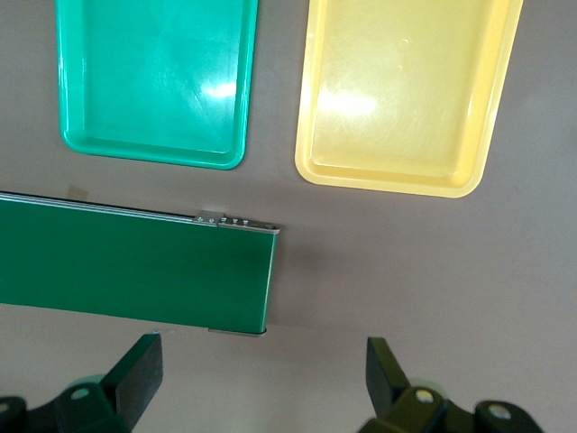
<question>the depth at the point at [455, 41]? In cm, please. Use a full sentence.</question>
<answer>The range from the camera to the point at [455, 41] is 46.8 centimeters.</answer>
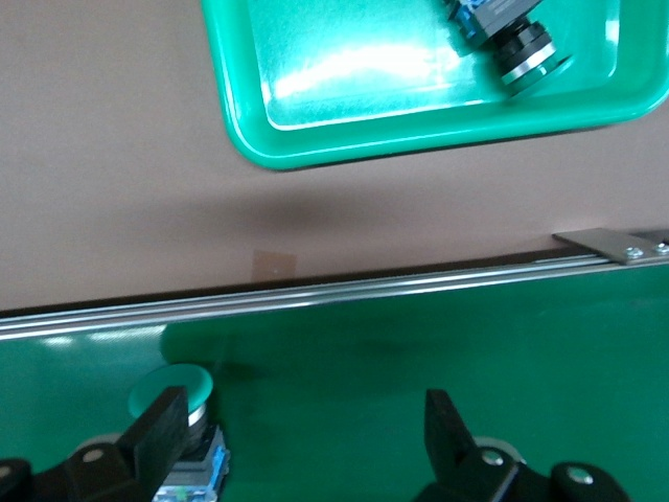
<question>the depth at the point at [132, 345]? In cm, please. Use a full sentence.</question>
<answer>The range from the camera to the point at [132, 345] is 21.0 centimeters.</answer>
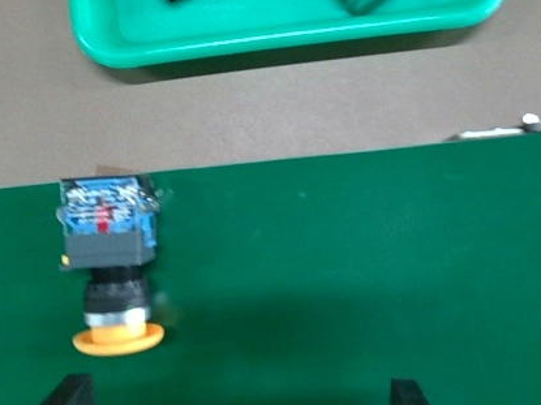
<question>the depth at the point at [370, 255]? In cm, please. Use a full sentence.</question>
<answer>The range from the camera to the point at [370, 255] is 24.1 centimeters.</answer>
